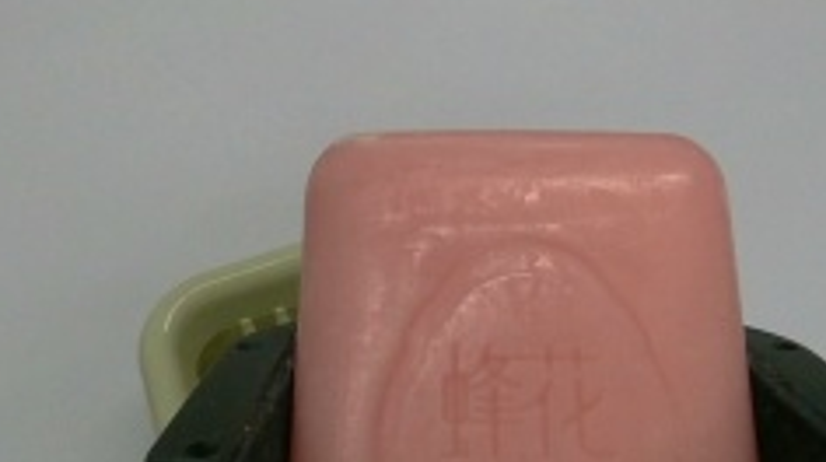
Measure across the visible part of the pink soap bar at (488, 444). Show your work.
Actual size ≈ 4.6 cm
Opposite edges: (295, 444), (754, 444)
Apparent size = 754 - 295 = 459 px
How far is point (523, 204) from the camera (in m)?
0.080
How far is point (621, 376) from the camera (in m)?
0.075
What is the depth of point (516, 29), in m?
0.274
